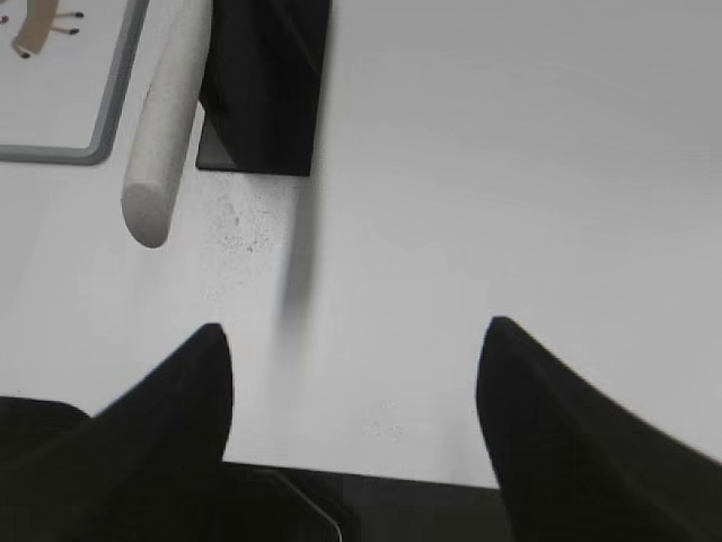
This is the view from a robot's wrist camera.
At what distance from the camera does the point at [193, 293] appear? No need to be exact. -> approx. 0.35 m
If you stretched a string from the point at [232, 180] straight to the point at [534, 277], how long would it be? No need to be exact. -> approx. 0.21 m
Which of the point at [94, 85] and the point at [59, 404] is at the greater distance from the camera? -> the point at [94, 85]
